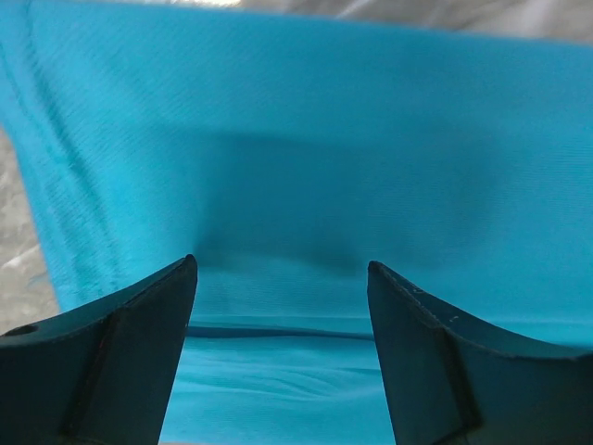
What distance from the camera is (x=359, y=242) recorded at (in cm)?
15.3

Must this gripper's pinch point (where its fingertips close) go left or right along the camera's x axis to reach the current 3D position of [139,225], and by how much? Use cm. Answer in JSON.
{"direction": "left", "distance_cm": 5.9}

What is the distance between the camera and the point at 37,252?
159 millimetres

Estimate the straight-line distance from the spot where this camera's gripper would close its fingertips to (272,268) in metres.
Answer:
0.010

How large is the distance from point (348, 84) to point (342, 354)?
13.2 cm

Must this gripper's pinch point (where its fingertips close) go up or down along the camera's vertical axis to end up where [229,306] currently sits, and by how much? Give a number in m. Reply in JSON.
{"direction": "down", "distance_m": 0.020}

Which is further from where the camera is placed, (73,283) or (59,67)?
(73,283)

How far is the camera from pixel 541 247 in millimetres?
156

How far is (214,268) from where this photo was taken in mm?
159

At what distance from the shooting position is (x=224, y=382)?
200 mm

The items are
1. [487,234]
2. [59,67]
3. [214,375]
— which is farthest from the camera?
[214,375]

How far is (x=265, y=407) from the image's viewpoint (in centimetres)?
21.3

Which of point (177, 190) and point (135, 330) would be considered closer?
point (135, 330)

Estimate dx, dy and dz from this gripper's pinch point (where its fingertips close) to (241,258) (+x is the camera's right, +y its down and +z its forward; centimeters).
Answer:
(-1.7, -0.3, 0.8)

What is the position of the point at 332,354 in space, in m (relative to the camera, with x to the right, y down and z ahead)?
(0.019, 0.067, 0.187)

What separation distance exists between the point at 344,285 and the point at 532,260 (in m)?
0.084

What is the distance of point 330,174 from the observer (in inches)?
5.53

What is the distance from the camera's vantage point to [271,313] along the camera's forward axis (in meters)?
0.169

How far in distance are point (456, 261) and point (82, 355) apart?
0.143 metres

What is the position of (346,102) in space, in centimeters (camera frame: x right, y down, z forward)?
(1.8, -4.3, 12.7)

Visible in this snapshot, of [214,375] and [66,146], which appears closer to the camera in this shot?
[66,146]

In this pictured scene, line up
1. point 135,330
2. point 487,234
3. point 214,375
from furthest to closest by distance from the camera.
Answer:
point 214,375, point 487,234, point 135,330

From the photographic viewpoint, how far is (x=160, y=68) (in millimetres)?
120

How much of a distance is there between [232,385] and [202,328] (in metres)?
0.049

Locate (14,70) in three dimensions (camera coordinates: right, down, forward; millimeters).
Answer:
(-94, -52, 120)

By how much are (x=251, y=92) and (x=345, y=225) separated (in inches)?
2.49

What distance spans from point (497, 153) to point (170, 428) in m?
0.232
